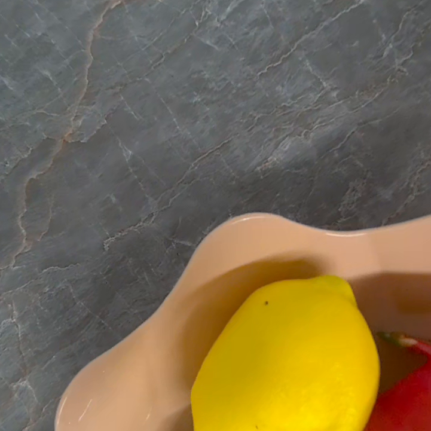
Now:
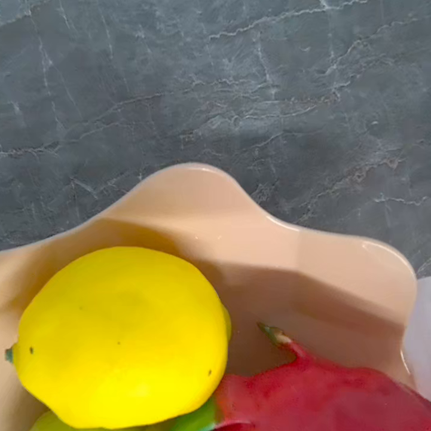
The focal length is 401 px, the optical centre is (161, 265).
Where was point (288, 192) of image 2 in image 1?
[383, 179]
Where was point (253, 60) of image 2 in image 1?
[305, 76]
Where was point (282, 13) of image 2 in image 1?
[320, 25]
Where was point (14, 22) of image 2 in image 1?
[95, 133]
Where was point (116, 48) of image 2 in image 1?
[179, 118]
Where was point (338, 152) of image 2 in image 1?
[425, 121]
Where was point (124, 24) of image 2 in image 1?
[180, 97]
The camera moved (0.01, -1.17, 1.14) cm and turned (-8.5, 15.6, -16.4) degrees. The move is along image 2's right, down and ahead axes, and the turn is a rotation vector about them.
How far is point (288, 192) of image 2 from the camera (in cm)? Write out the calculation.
In image 1: (383, 179)
Lens distortion: small, but non-square pixels can throw off triangulation
Depth by eye ≈ 23.0 cm
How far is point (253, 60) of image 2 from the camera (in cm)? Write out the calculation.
In image 1: (305, 76)
Lens distortion: small, but non-square pixels can throw off triangulation
Depth by eye ≈ 22.0 cm
